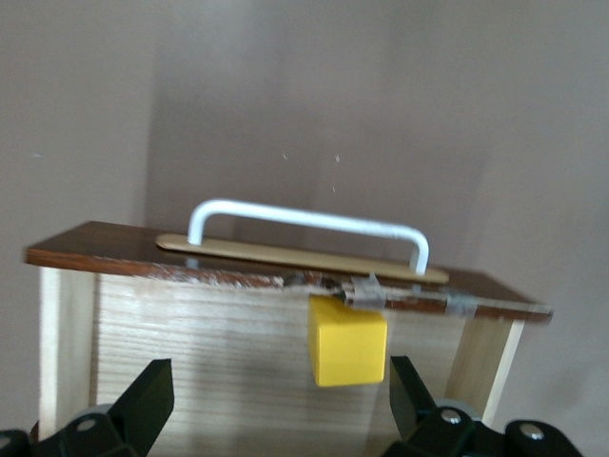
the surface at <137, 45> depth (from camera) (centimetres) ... 33.7
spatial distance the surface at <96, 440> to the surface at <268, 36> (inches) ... 13.6
